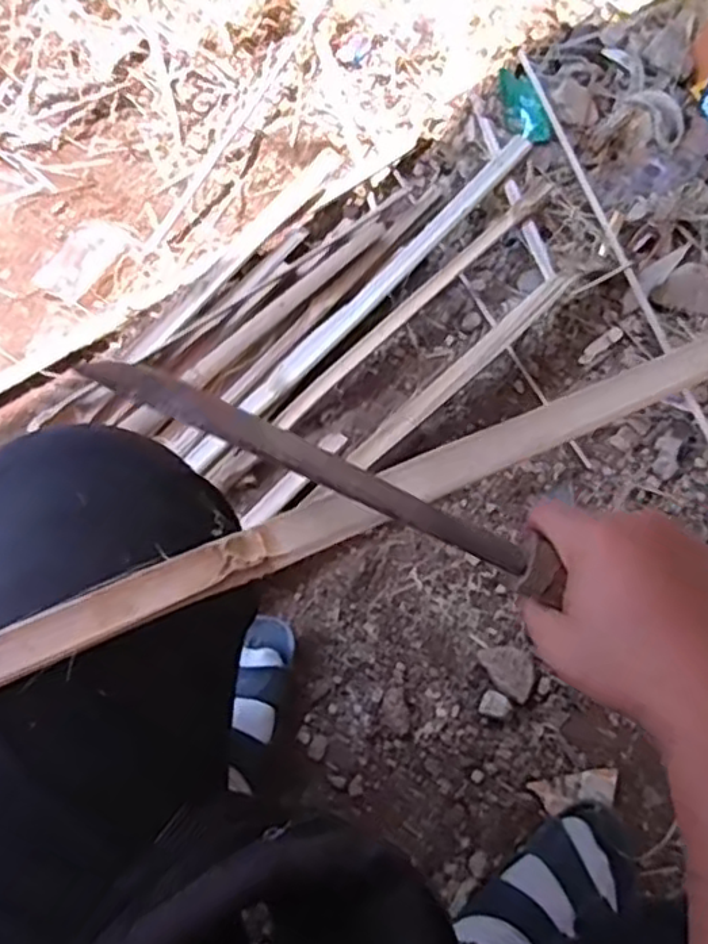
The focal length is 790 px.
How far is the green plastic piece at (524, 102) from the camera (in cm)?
103.6
